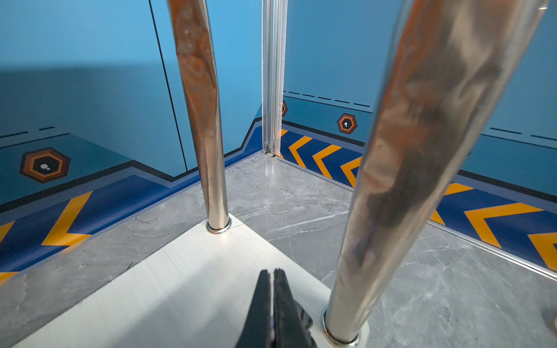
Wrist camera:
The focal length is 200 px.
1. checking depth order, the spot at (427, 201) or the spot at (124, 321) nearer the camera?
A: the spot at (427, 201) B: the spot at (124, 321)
A: the spot at (427, 201)
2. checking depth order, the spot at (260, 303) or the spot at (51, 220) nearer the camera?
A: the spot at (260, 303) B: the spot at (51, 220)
A: the spot at (260, 303)
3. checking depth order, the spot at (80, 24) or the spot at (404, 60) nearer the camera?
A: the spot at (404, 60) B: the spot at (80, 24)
A: the spot at (404, 60)
